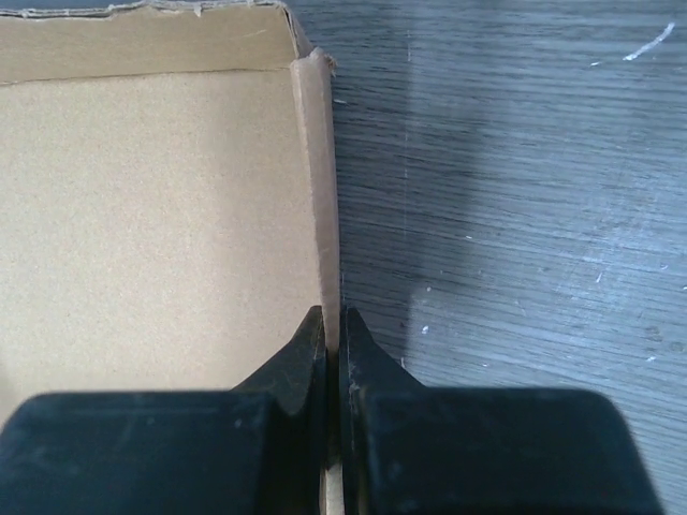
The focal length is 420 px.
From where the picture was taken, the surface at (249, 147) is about 5.8 inches away.
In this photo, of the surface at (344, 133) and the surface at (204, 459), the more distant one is the surface at (344, 133).
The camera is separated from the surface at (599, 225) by 5.2 inches.
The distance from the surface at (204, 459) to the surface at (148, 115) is 5.8 inches.
